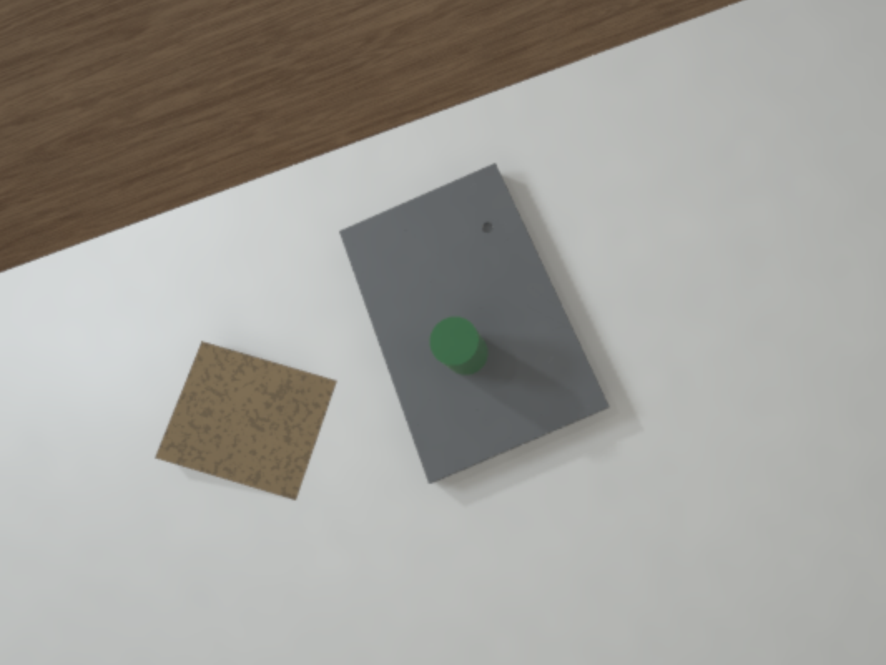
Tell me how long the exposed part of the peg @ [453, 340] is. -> 2 inches
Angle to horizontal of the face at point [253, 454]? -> 9 degrees
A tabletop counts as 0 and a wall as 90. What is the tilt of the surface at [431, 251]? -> 0 degrees
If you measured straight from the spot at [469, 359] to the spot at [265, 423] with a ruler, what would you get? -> 7 inches
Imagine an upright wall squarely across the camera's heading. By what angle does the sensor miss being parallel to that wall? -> 73 degrees
